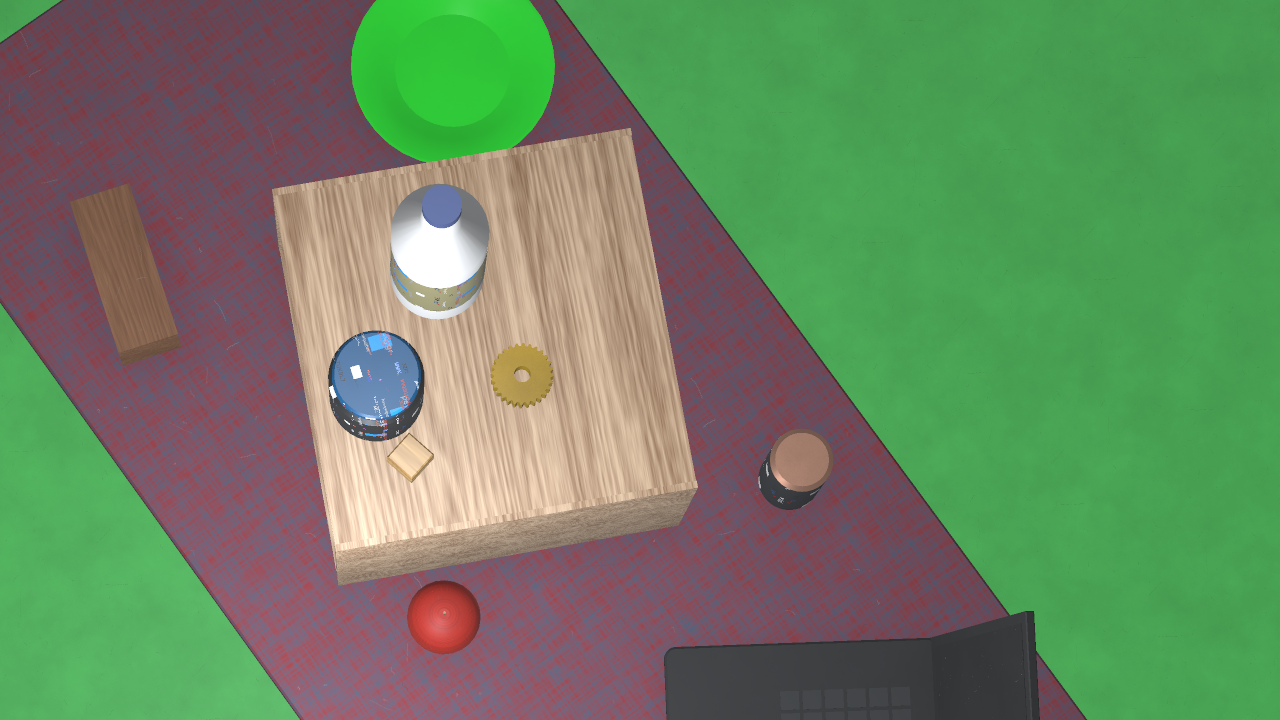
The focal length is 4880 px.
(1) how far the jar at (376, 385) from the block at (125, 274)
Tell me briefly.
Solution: Close to 0.39 meters.
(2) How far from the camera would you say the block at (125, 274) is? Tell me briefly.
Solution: About 4.12 meters.
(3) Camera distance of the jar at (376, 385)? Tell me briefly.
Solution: 3.81 meters or so.
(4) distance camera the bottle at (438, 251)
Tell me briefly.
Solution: About 3.73 meters.
